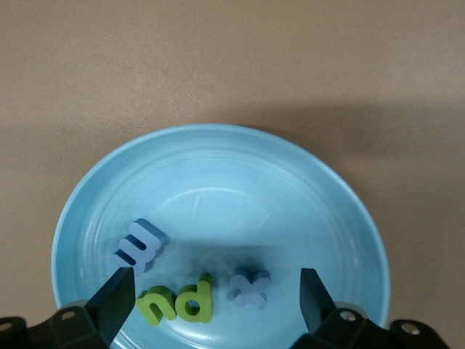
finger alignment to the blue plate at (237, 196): Right 0 inches, up 2 inches.
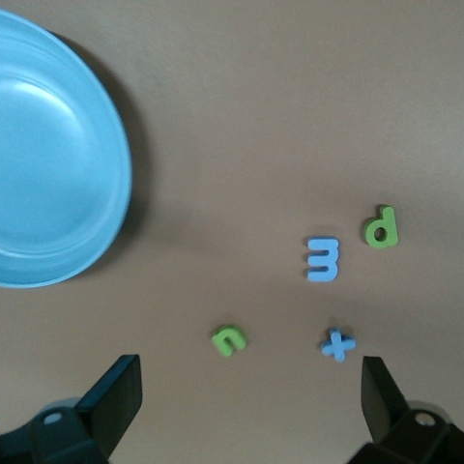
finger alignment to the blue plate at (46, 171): Left 7 inches, up 4 inches.
